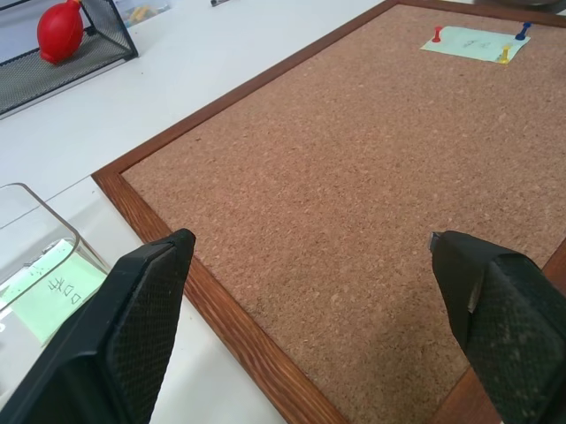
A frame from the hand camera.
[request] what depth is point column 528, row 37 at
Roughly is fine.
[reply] 29 centimetres
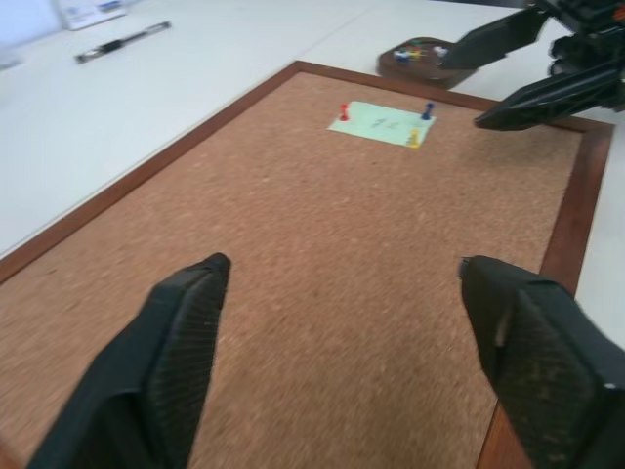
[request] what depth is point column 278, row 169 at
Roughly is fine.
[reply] 28 centimetres
